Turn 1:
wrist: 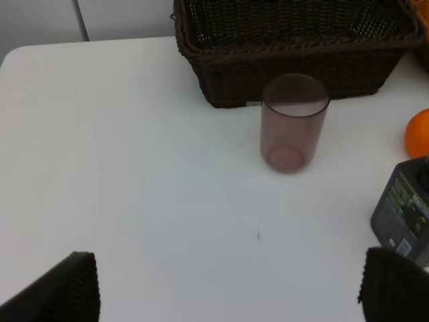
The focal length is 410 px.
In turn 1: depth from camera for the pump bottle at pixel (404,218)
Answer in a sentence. The depth is 14.3 inches.
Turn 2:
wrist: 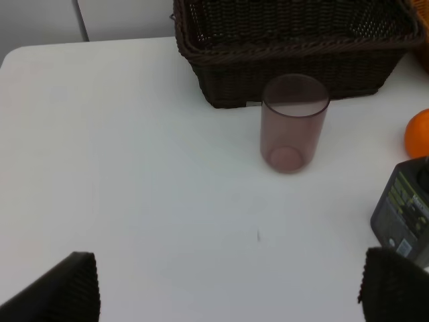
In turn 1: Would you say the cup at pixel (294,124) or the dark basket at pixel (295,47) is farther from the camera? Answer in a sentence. The dark basket is further.
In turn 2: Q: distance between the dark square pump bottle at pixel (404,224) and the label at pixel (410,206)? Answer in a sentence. I'd say 0.9 inches.
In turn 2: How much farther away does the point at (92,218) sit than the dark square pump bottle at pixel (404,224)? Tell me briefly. Just about 3.2 inches.
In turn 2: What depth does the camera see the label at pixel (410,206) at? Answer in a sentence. Its depth is about 13.9 inches.
